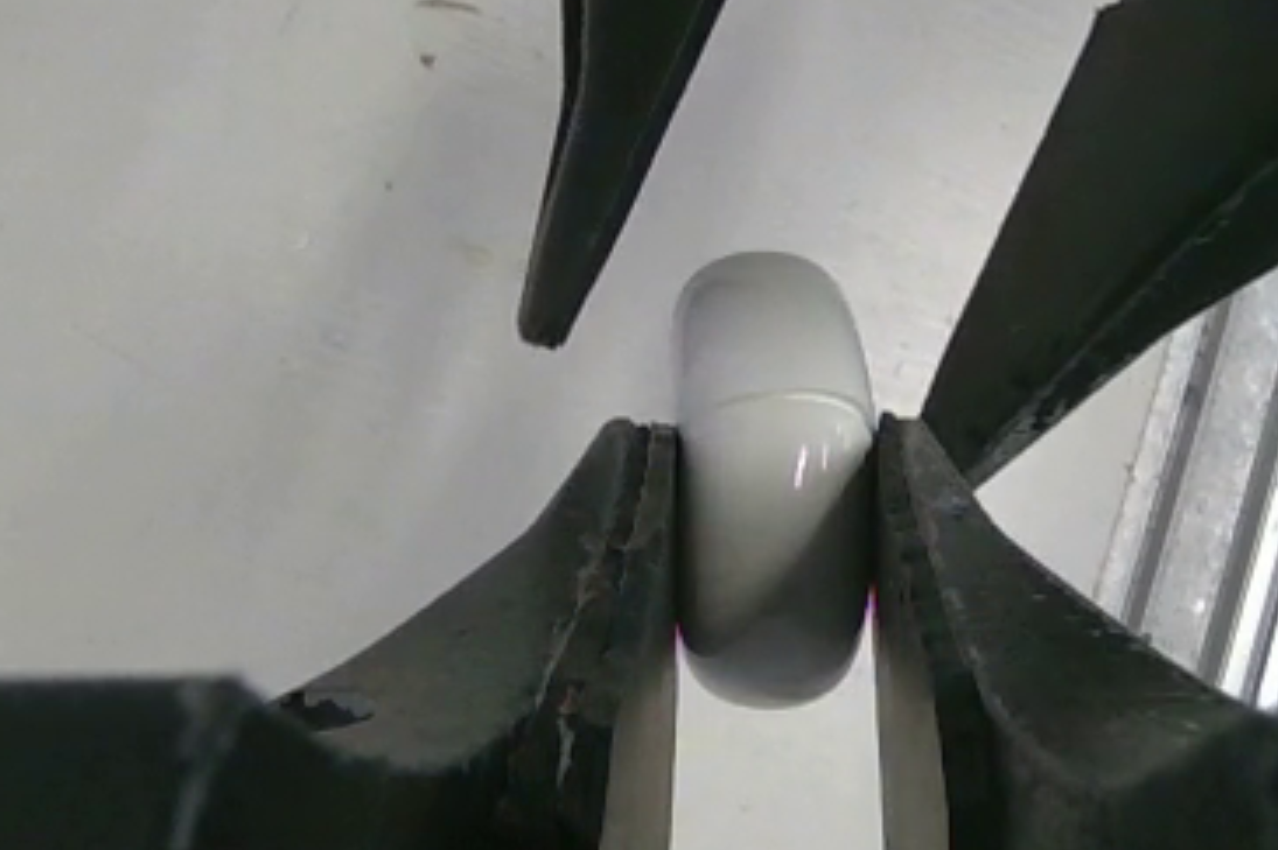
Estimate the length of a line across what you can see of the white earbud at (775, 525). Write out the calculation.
Actual span ≈ 4.7 cm
Endpoints: (775, 253), (775, 704)
Span in the image = 704 - 253 = 451 px
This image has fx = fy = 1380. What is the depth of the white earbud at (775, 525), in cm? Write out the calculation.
Depth = focal length × actual span / span in the image = 1380 × 4.7 / 451 = 14.4 cm
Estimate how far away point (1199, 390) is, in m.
0.418
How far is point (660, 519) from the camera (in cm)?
11.4
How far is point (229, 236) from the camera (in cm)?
34.7
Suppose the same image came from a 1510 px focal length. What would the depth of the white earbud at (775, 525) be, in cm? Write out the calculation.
Depth = focal length × actual span / span in the image = 1510 × 4.7 / 451 = 15.7 cm
